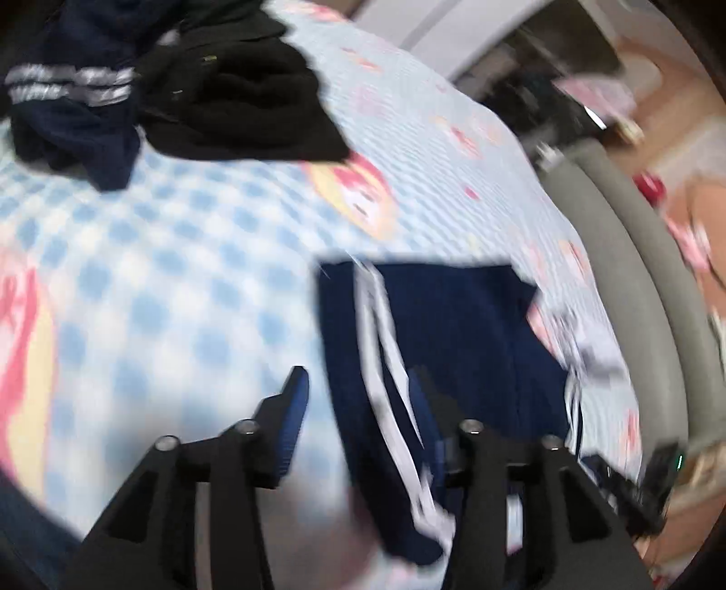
Where along the depth axis is the checked bedsheet seen at (182, 254), counting from the camera?
Answer: 14.7 cm
What is the true 3D distance from pixel (133, 414) to pixel (198, 350)?
Answer: 5.2 cm
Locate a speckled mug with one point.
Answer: Not in the image
Any idea how far pixel (414, 93) is from pixel (351, 132)?
Answer: 42.9 cm
